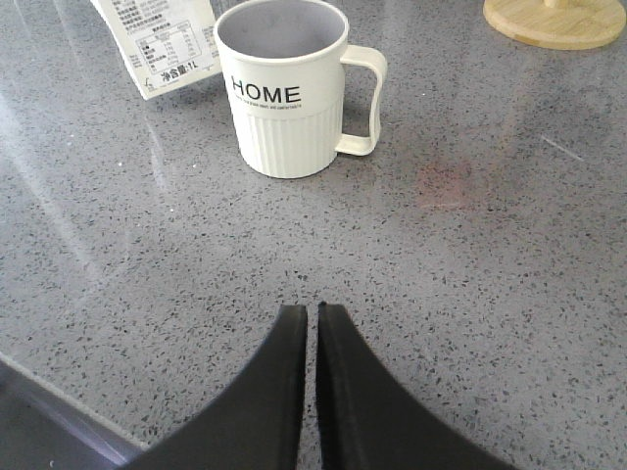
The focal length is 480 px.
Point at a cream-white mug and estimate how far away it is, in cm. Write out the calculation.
Position in the image: (289, 83)
Edges: (228, 99), (387, 64)
Span in pixels = sqrt((387 - 228)**2 + (99 - 64)**2) = 163 px
Actual span ~ 10.3 cm
Distance from the camera = focal length * actual span / span in pixels = 480 * 10.3 / 163 = 30.3 cm
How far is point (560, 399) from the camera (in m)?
0.240
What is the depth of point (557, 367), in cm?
25.1
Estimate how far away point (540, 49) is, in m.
0.454
